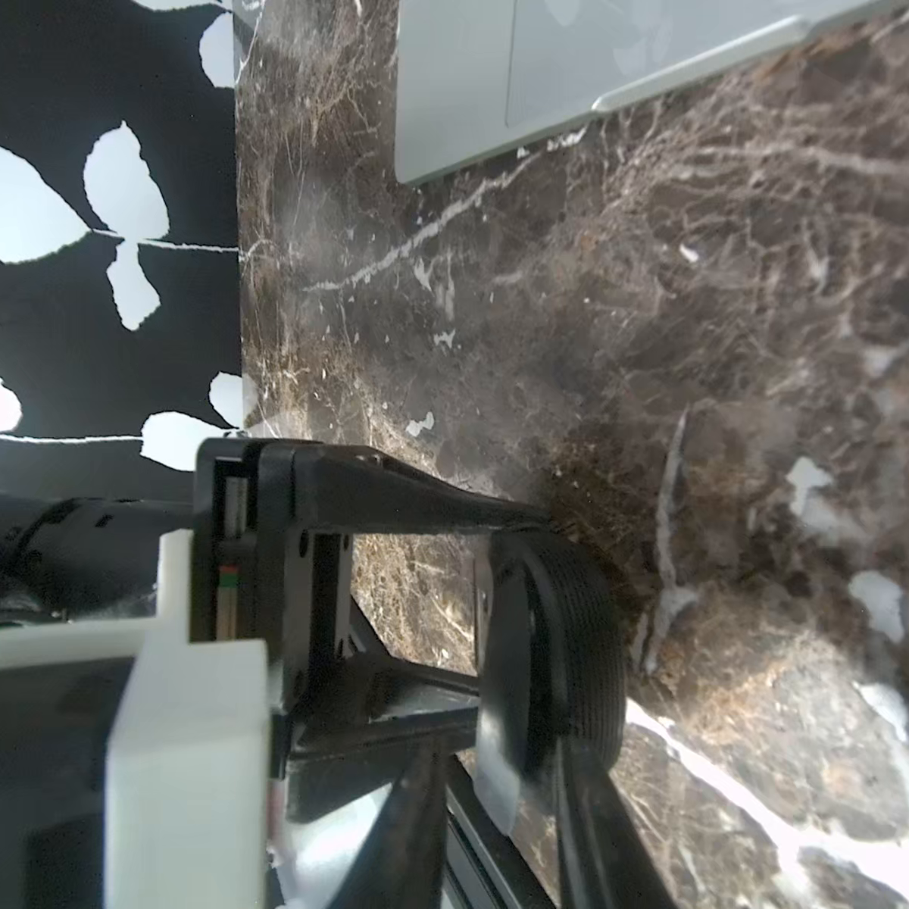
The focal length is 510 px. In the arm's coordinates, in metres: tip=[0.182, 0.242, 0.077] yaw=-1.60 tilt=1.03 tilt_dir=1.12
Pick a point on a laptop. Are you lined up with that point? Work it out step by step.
Laptop: at (510, 70)
Spot straight below the gripper: (498, 758)
Offset right in the image ≈ -0.078 m (measured parallel to the ground, though from here the point appears right of the landing spot)
Offset up in the image ≈ 0.167 m
Image right, in the arm's axes = (cos(yaw), sin(yaw)) = (cos(-1.60), sin(-1.60)) = (-0.029, -1.000)
Image up, in the arm's axes = (-sin(yaw), cos(yaw)) = (1.000, -0.029)
Move = offset right × image right + offset up × image up = -0.078 × (-0.029, -1.000) + 0.167 × (1.000, -0.029) = (0.169, 0.073) m
New position = tip + move = (0.182, 0.242) + (0.169, 0.073) = (0.351, 0.315) m
Distance to move = √(0.169² + 0.073²) = 0.184 m
Lined up (within 0.02 m)? 0.184 ≥ 0.02, so no
